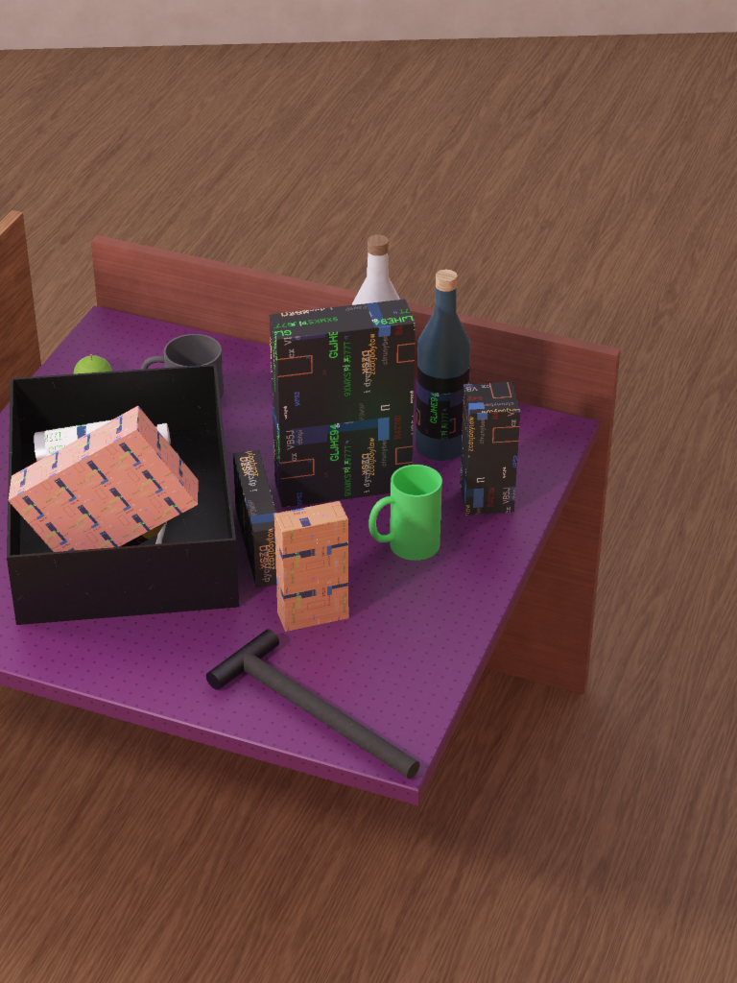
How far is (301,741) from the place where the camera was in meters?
2.57

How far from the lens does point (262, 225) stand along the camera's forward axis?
183.64 inches

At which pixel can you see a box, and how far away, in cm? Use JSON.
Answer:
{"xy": [312, 565], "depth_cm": 266.8}

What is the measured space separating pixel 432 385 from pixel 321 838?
78.8 cm

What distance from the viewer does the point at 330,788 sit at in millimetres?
3325

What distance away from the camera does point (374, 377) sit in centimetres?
281.6

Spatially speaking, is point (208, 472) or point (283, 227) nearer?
point (208, 472)

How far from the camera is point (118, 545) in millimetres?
2742

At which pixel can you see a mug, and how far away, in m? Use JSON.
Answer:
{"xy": [412, 513], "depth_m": 2.787}

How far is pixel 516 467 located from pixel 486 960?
76.1cm

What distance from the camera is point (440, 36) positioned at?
5380mm

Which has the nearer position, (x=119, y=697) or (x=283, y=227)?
(x=119, y=697)

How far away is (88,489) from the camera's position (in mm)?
2687

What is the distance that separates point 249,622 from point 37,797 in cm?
75.2

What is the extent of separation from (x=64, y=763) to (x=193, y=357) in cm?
72.8

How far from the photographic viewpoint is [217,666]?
8.660ft

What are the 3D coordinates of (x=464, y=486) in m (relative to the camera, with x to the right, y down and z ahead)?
(0.138, -0.008, 2.910)

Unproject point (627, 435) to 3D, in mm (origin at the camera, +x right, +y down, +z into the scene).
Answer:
(515, -112, 4059)

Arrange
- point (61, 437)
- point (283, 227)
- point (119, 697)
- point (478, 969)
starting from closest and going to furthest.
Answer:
point (119, 697) → point (61, 437) → point (478, 969) → point (283, 227)
